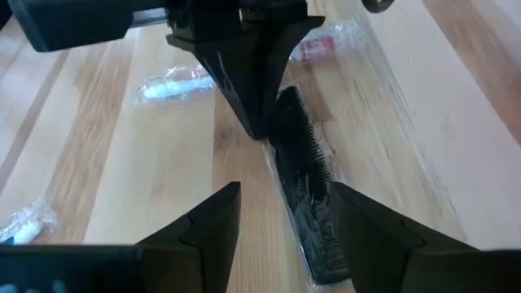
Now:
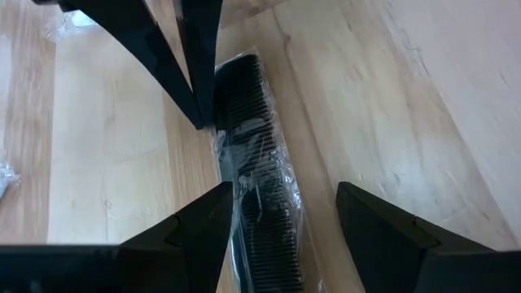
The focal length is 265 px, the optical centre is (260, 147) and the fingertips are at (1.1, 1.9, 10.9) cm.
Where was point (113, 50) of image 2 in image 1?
[173, 121]
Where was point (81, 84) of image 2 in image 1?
[138, 148]
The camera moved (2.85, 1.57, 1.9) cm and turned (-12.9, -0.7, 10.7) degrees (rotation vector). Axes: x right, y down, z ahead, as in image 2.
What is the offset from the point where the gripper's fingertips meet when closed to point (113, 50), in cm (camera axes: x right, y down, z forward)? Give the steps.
In image 1: (173, 121)
Lens distortion: small
Without the rotation = (173, 121) rotated by (12.9, 0.7, -10.7) degrees = (164, 76)
Disparity in x = 164 − 113 = 51 px
Pixels from centre = 164 − 260 = -96 px
Depth = (focal length × move right − pixels from centre × move ahead) ÷ disparity = (265 × 2.85 − (-96) × 1.9) ÷ 51 = (755.25 − (-182.4)) ÷ 51 = 937.65 ÷ 51 = 18.4 cm
Right of the camera = (x − centre x) × depth ÷ focal length = (113 − 260) × 18.4 ÷ 265 = -10.2 cm
Down from the camera = (y − centre y) × depth ÷ focal length = (50 − 147) × 18.4 ÷ 265 = -6.7 cm
From the fingertips = (right, down, depth) − fingertips = (-10.2, -6.7, 18.4) − (1.1, 1.9, 10.9) = (-11.3, -8.6, 7.5) cm
If I closed now, would that point be between the fingertips? no
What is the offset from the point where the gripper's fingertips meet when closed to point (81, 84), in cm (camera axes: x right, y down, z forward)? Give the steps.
In image 1: (138, 148)
Lens distortion: small
Without the rotation = (138, 148) rotated by (12.9, 0.7, -10.7) degrees = (137, 111)
Disparity in x = 137 − 81 = 56 px
Pixels from centre = 137 − 260 = -123 px
Depth = (focal length × move right − pixels from centre × move ahead) ÷ disparity = (265 × 2.85 − (-123) × 1.9) ÷ 56 = (755.25 − (-233.7)) ÷ 56 = 988.95 ÷ 56 = 17.7 cm
Right of the camera ≈ -12.1 cm
Down from the camera ≈ -4.3 cm
From the fingertips = (right, down, depth) − fingertips = (-12.1, -4.3, 17.7) − (1.1, 1.9, 10.9) = (-13.2, -6.2, 6.8) cm
If I closed now, would that point be between the fingertips? no
